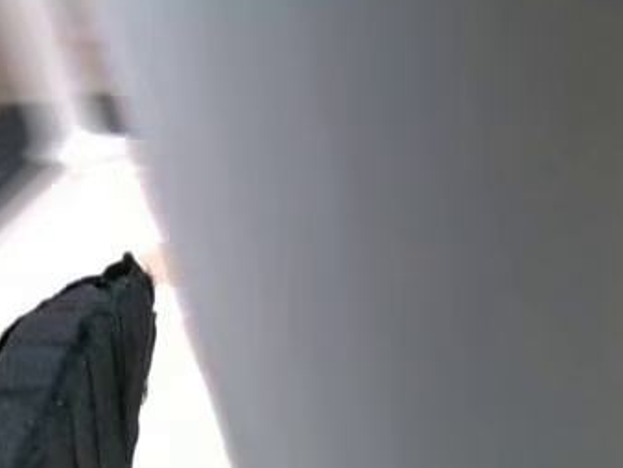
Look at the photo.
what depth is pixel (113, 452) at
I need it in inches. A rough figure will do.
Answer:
3 in
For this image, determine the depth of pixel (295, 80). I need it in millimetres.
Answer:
42 mm
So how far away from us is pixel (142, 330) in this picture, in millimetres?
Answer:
95 mm
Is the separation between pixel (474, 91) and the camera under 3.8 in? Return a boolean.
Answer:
true
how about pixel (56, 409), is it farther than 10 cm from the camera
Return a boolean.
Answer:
false
